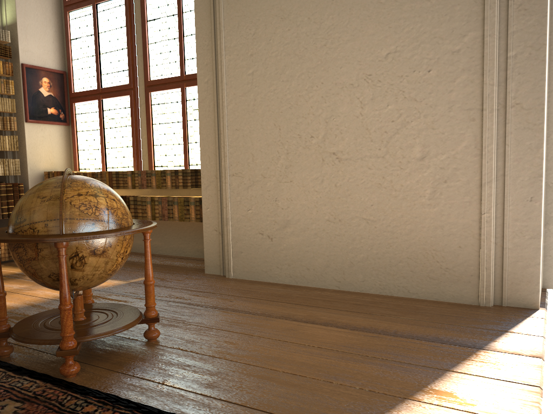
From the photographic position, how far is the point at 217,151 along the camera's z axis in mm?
6256

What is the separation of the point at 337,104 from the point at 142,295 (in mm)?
3074

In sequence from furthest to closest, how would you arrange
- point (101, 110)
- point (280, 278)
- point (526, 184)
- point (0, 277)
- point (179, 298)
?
point (101, 110) > point (280, 278) > point (179, 298) > point (526, 184) > point (0, 277)

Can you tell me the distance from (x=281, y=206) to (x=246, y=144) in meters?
0.90

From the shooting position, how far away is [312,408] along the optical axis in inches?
109

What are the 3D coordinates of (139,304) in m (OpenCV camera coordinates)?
(-1.45, 0.94, 5.08)

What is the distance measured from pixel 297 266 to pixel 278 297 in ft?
2.04

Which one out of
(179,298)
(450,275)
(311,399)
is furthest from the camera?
(179,298)

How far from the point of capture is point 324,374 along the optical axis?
325 centimetres

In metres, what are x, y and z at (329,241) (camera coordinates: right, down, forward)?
(0.61, 0.29, 5.49)

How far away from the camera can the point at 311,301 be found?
5.06 m

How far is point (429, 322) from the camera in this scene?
14.0 feet

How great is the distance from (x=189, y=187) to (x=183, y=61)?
2.09 metres

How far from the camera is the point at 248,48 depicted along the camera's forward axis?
5789 mm

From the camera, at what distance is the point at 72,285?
11.6 feet

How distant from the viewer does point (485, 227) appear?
15.2ft

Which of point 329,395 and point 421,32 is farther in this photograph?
point 421,32

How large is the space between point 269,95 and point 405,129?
170cm

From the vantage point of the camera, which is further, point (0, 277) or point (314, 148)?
point (314, 148)

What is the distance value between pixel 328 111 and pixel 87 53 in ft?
17.8

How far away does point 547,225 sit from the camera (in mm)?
5253

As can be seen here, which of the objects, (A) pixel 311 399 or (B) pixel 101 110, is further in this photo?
(B) pixel 101 110

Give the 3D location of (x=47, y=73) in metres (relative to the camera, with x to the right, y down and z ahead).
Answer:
(-4.13, -2.59, 8.62)
